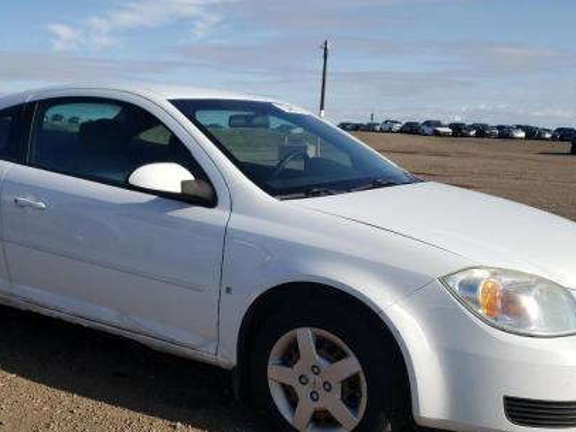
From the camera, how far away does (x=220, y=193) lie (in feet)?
12.4

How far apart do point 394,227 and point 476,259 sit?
39 cm

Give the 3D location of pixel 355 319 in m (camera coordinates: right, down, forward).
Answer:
(0.29, 0.44, 3.32)

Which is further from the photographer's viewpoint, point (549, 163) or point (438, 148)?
point (438, 148)

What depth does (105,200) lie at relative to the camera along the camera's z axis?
409 cm

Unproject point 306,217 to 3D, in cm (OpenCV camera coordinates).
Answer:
(8, 1, 358)

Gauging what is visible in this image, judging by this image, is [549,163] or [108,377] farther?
[549,163]

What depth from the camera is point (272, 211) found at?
3.65m

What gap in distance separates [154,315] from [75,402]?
64cm

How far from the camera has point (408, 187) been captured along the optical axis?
4.43m

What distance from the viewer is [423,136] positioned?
6669 centimetres

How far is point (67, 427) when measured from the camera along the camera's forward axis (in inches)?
145

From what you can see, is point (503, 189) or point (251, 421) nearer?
point (251, 421)

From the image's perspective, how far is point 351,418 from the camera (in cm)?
337

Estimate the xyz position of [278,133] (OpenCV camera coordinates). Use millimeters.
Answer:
(-59, -470, 4510)

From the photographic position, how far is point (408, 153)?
35268mm

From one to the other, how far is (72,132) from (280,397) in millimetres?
2035

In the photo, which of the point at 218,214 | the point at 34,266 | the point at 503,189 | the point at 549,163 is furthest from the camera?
the point at 549,163

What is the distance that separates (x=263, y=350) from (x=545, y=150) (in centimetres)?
4403

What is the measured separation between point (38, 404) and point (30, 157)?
1505mm

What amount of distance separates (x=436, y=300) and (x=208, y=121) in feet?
5.44

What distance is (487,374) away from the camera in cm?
313

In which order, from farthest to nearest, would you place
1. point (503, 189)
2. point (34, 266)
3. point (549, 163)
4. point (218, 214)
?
point (549, 163) > point (503, 189) > point (34, 266) > point (218, 214)
